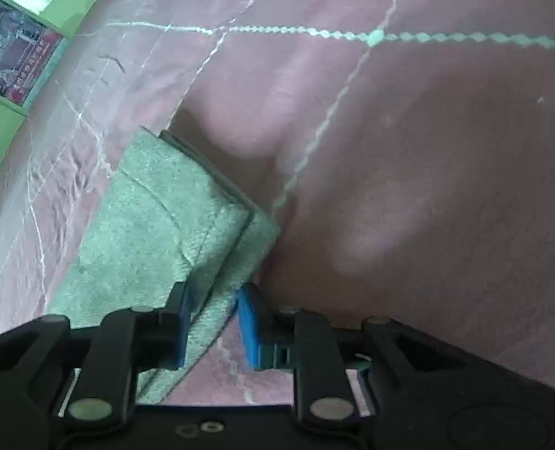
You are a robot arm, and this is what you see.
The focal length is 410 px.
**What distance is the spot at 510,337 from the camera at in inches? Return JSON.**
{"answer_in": 3.8}

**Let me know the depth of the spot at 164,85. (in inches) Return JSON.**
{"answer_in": 13.0}

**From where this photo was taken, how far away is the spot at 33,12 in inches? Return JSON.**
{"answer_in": 53.8}

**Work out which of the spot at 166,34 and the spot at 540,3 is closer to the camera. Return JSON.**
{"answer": "spot at 540,3"}

